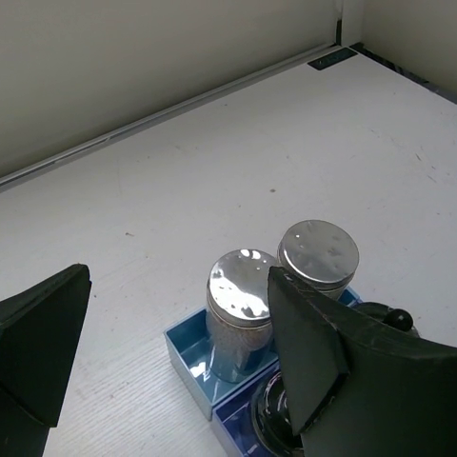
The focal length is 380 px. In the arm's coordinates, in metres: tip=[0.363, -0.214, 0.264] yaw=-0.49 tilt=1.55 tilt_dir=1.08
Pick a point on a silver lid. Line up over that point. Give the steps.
Silver lid: pixel (240, 273)
Going straight down, the gripper lands at: (185, 417)
Error right in the picture ≈ 0.040 m
Error up in the picture ≈ 0.062 m
Picture right, in the arm's axes = (cos(yaw), sin(yaw)) = (cos(-0.49), sin(-0.49)) = (0.882, -0.471)
Picture up, in the arm's axes = (-sin(yaw), cos(yaw)) = (0.471, 0.882)
Move = error right × picture right + error up × picture up = 0.040 × (0.882, -0.471) + 0.062 × (0.471, 0.882) = (0.064, 0.036) m
Goal = tip + move = (0.363, -0.214) + (0.064, 0.036) = (0.427, -0.178) m
Distance to move = √(0.064² + 0.036²) = 0.073 m
Lined up before moving (within 0.02 m)? 0.073 ≥ 0.02, so no
